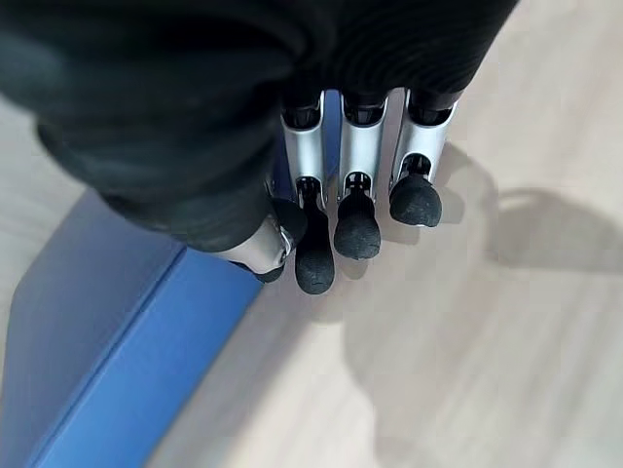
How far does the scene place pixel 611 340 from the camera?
100mm

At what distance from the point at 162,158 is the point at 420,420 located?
0.13m

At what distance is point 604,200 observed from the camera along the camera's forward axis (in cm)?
11.8

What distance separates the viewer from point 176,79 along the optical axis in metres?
0.04

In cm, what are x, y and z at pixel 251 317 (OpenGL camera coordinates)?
(-2.7, -4.3, -19.2)

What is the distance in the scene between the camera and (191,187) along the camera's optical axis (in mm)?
57

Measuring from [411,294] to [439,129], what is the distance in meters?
0.07

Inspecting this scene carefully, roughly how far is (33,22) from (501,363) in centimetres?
14.8

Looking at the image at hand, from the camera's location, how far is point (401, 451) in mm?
118

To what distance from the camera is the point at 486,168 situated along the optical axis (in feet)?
0.50

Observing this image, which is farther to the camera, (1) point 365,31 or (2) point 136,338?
(2) point 136,338

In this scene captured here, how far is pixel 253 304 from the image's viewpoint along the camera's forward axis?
19.6cm

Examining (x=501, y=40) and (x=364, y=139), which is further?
(x=501, y=40)

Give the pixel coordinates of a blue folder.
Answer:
(128,362)

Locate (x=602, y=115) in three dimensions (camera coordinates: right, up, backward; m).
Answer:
(0.134, 0.058, -0.131)

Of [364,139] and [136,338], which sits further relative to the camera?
[136,338]

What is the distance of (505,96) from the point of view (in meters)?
0.16

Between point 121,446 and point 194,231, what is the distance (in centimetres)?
17.0
